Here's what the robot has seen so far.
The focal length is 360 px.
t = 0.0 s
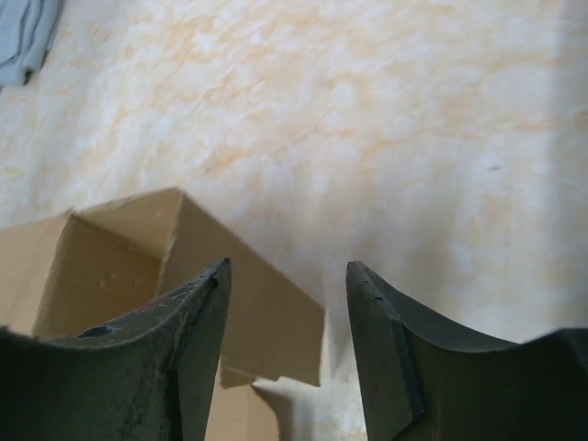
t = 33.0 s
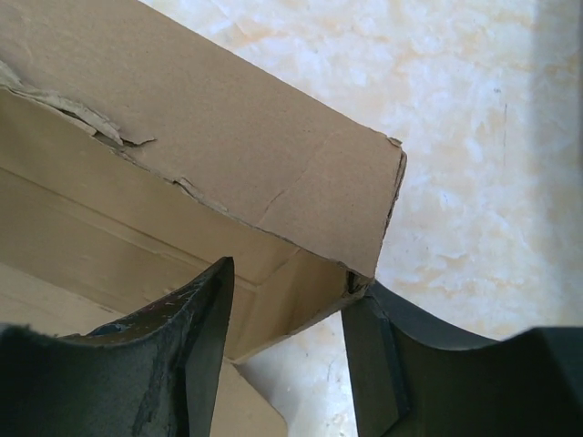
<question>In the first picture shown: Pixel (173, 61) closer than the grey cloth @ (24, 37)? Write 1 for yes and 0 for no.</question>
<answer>1</answer>
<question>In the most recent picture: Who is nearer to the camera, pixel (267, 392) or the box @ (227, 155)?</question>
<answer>the box @ (227, 155)</answer>
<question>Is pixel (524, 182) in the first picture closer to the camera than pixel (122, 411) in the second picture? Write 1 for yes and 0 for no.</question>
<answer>0</answer>
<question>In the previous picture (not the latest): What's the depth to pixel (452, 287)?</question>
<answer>roughly 0.254 meters</answer>
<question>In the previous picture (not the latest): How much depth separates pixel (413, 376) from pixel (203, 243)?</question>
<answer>roughly 0.086 meters</answer>
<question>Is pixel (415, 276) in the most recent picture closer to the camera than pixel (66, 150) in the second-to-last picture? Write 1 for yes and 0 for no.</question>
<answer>1</answer>
